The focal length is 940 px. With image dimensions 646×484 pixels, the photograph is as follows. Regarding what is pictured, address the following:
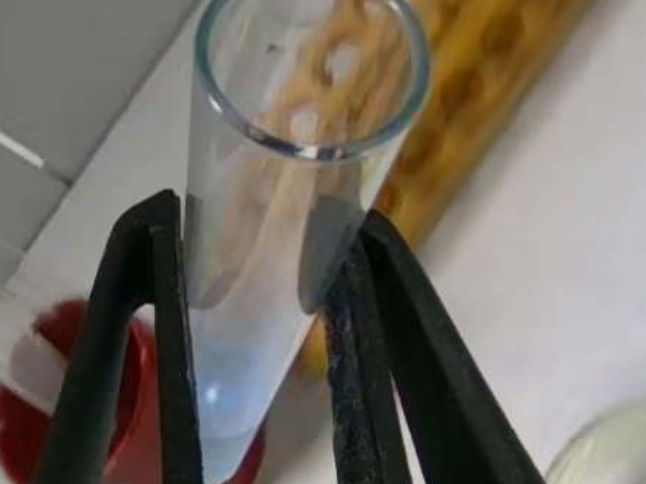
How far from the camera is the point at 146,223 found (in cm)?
12.3

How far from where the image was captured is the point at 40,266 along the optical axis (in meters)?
0.530

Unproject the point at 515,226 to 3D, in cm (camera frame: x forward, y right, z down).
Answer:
(38.8, 7.4, -0.6)

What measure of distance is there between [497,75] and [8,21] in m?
0.247

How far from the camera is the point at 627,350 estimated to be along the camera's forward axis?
34.8 centimetres

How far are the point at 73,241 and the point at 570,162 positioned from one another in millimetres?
274

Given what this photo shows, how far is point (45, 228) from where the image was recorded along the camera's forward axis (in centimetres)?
54.1

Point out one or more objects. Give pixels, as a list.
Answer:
- dark red cup (120,439)

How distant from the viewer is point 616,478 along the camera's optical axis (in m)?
0.331

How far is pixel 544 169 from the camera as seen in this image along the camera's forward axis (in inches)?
15.44

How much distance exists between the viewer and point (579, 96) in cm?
39.9

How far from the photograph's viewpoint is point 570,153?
1.278 feet

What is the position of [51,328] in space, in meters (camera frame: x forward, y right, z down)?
(0.372, -0.111, 0.036)
